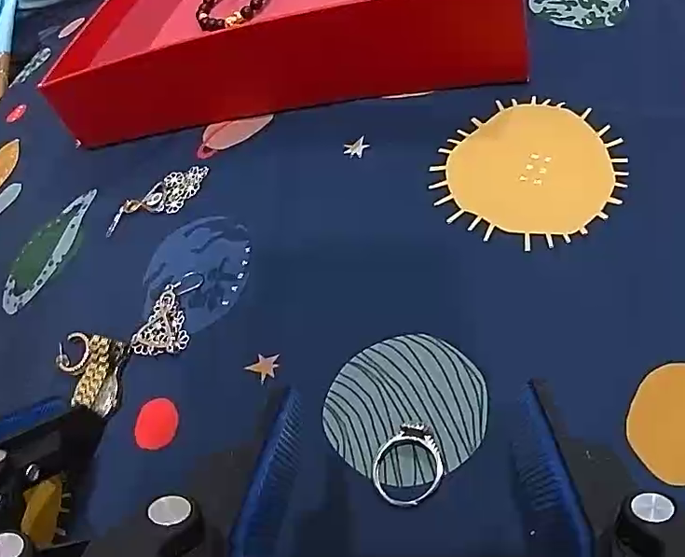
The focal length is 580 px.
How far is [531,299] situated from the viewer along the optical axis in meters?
0.170

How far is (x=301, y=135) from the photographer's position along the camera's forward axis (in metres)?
0.243

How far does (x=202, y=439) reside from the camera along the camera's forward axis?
18.0 centimetres

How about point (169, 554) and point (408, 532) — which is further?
point (408, 532)

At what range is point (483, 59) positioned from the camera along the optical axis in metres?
0.214

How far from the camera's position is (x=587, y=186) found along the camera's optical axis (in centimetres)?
18.5

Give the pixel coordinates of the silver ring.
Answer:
[408,466]

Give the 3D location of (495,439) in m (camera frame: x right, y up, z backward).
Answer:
(0.041, -0.045, -0.151)

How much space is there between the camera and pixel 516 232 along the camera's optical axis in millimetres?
184

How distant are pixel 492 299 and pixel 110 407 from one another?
14.0cm

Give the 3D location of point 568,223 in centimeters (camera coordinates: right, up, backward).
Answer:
(7.4, 1.8, -17.9)

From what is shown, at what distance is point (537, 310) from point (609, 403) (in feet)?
0.121

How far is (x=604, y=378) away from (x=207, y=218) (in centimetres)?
16.4

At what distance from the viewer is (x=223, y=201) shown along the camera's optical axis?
0.237 meters

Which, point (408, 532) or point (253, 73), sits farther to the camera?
point (253, 73)

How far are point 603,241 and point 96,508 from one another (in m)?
0.194

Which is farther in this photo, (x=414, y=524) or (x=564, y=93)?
(x=564, y=93)

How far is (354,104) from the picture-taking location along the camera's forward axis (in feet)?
0.802
